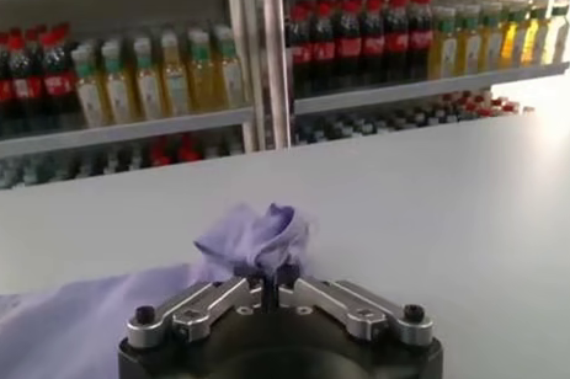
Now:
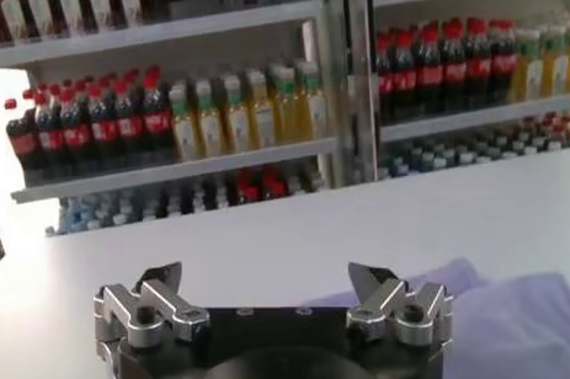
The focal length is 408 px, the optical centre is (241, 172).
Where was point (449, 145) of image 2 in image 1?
[370, 120]
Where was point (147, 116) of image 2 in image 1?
[46, 77]
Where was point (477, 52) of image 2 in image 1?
[395, 26]
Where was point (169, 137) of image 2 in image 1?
[72, 101]
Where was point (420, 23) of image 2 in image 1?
out of view
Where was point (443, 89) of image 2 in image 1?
[362, 62]
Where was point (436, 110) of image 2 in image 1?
[354, 83]
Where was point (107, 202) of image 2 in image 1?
[11, 170]
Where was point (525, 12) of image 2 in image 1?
out of view
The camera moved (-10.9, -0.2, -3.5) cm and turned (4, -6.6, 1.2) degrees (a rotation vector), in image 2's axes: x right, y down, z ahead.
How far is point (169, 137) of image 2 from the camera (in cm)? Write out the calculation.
In image 1: (72, 101)
Lens distortion: small
Without the rotation = (72, 101) rotated by (-4, 6.6, -1.2) degrees = (125, 135)
Shift in x = 125 - 169 = -44 px
Pixels from centre = 125 - 241 = -116 px
Depth = (focal length * move right - pixels from centre * move ahead) / shift = (408 * (-10.9) - (-116) * (-3.5)) / (-44) = (-4447.2 - 406) / (-44) = -4853.2 / (-44) = 110.3 cm
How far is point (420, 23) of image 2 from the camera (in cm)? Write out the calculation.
In image 1: out of view, so can't triangulate
Depth by eye ≈ 138.4 cm
